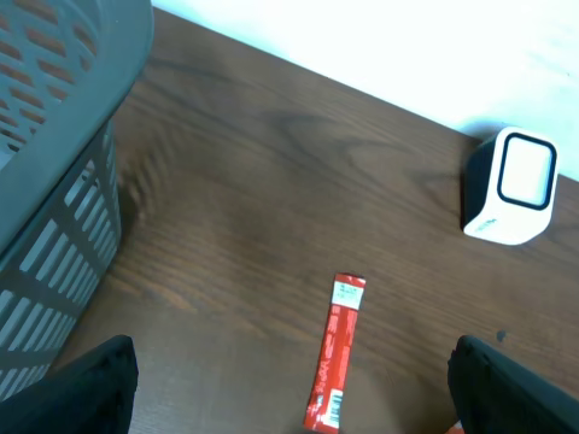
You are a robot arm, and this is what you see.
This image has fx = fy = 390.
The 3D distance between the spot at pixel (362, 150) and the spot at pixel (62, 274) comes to 36.9 cm.
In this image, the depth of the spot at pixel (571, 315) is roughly 48.9 cm.
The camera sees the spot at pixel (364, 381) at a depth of 40.3 cm.
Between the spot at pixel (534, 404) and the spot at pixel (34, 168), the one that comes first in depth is the spot at pixel (534, 404).
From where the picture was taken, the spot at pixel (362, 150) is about 50.7 cm away.
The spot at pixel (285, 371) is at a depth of 38.9 cm.
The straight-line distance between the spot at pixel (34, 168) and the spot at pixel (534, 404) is 14.8 cm.
